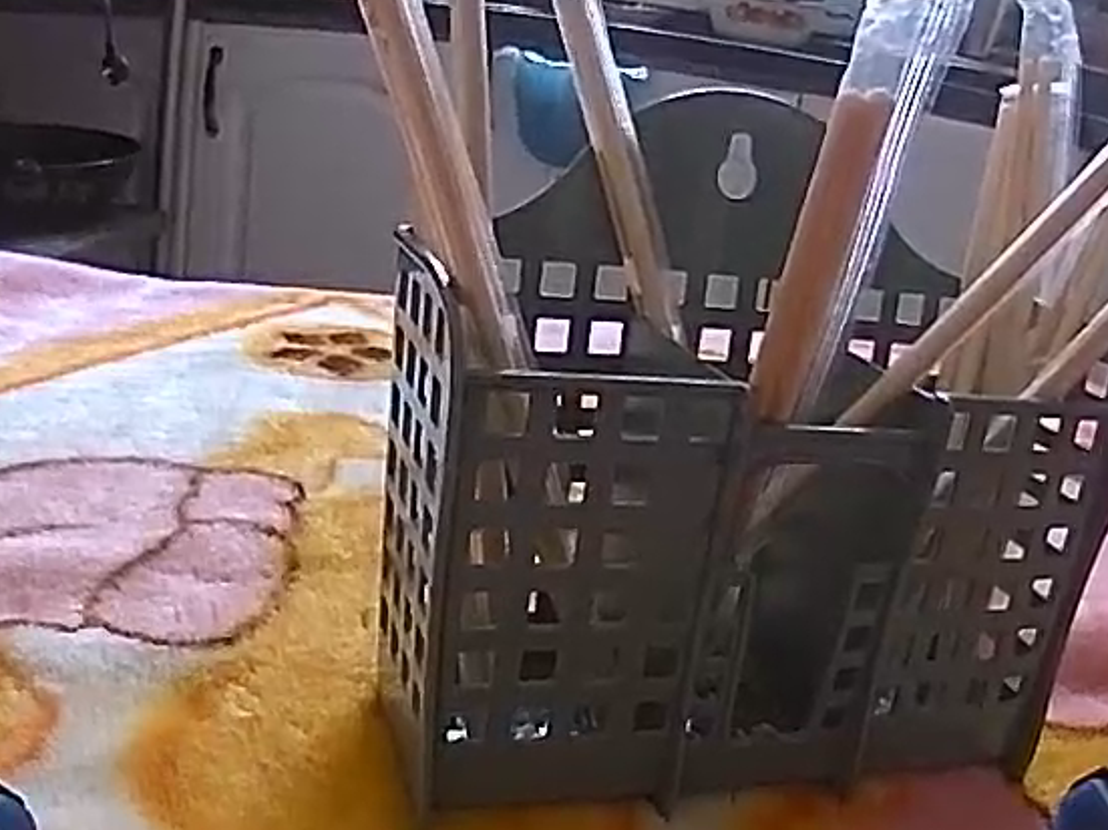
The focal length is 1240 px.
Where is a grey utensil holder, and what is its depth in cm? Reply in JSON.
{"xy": [612, 591], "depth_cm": 26.2}
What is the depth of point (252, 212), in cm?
167.0
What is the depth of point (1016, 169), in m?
0.32
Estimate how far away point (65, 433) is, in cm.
46.0
